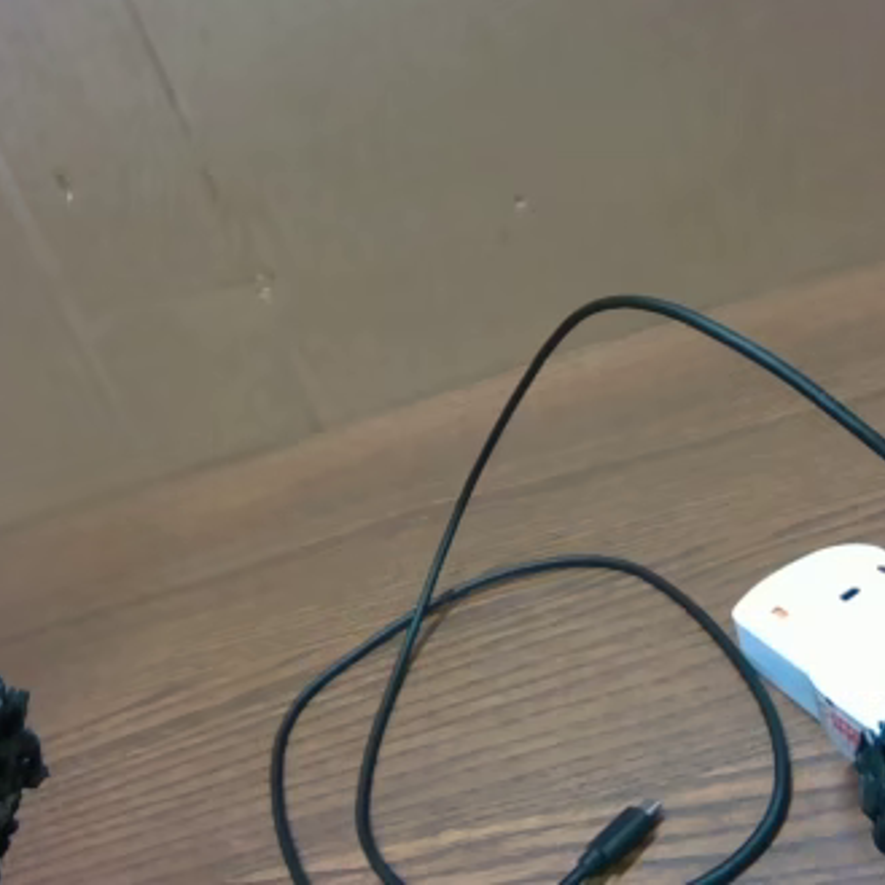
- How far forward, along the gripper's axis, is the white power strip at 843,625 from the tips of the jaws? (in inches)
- approx. 6.3 inches
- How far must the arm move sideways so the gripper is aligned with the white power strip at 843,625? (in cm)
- right: 12.5 centimeters
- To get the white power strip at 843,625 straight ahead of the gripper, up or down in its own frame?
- down
